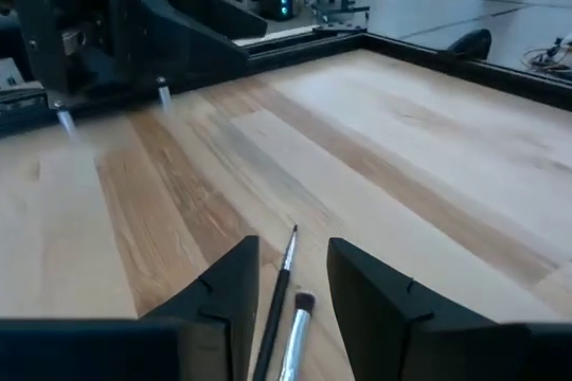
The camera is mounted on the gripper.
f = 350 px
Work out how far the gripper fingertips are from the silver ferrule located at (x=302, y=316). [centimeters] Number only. 6.6
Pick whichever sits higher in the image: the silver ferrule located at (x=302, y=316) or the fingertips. the fingertips
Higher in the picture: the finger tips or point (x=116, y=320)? the finger tips
